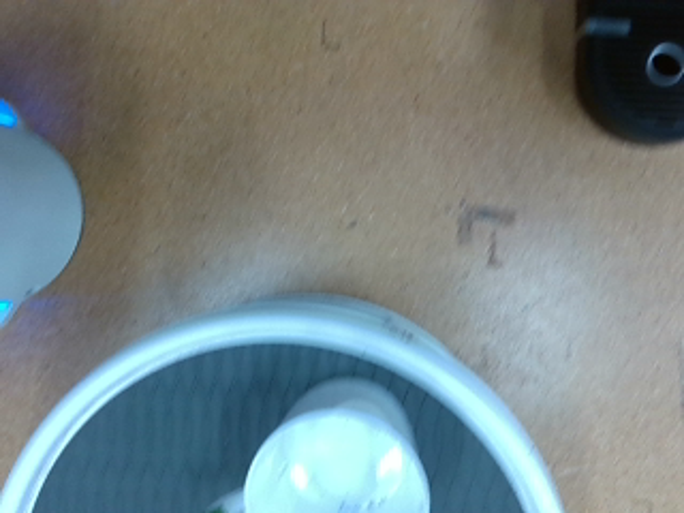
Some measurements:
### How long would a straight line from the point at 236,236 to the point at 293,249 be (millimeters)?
around 47 mm

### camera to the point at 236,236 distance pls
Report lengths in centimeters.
around 52.1 cm

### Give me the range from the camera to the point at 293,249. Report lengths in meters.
around 0.519 m

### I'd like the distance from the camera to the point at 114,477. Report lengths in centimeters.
around 34.3 cm

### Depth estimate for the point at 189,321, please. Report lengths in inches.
around 13.4 in

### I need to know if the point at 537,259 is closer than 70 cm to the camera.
yes

